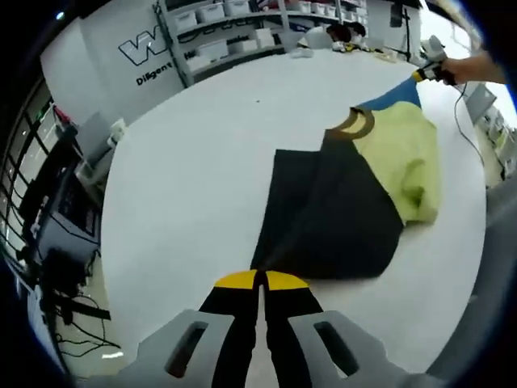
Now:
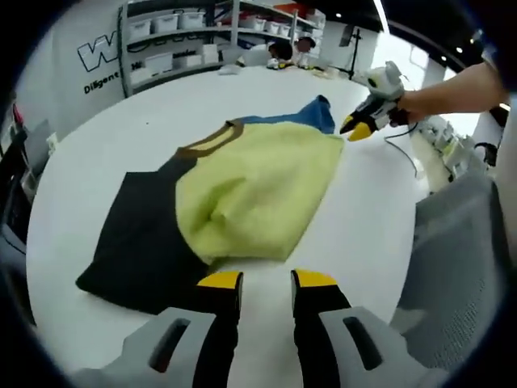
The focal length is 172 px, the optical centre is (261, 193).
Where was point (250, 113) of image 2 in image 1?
[362, 100]
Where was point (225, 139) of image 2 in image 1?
[365, 124]
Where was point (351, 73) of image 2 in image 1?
[408, 55]
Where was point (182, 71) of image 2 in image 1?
[239, 56]
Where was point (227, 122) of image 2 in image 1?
[352, 108]
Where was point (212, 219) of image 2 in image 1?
[404, 192]
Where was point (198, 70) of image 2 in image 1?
[257, 55]
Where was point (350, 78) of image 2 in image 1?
[408, 60]
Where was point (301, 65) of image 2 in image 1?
[362, 47]
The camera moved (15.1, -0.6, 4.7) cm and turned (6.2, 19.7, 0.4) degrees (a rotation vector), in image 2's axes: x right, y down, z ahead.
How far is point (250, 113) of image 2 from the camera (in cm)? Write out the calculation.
Same point in image 1: (362, 100)
Lens distortion: too large to triangulate
Depth: about 38.2 cm
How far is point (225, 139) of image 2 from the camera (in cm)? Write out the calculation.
Same point in image 1: (365, 124)
Lens distortion: too large to triangulate
Depth: about 28.2 cm
